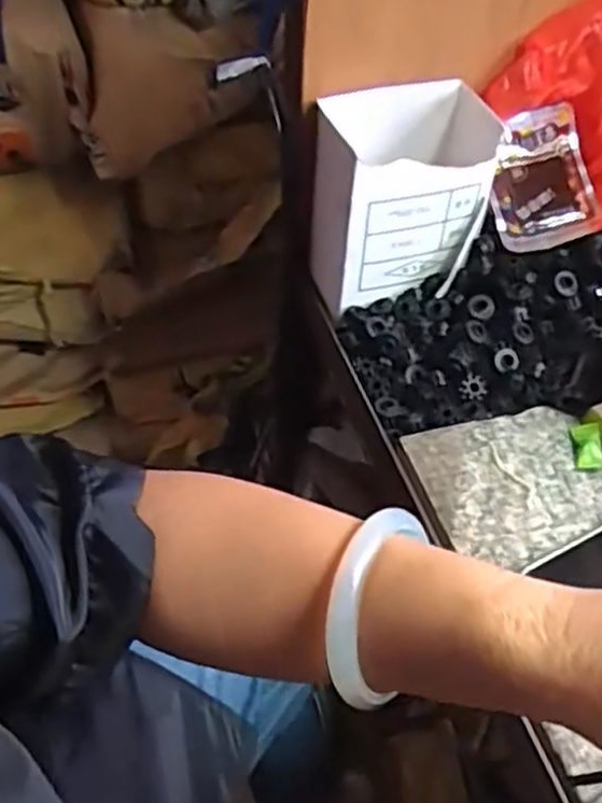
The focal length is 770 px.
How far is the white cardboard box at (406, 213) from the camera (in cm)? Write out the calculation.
Edges: (394, 86), (394, 299)
Actual size ≈ 16.3 cm
Apparent size = 299 − 86 = 213 px
Distance = focal length × actual size / apparent size = 770 × 16.3 / 213 = 58.9 cm
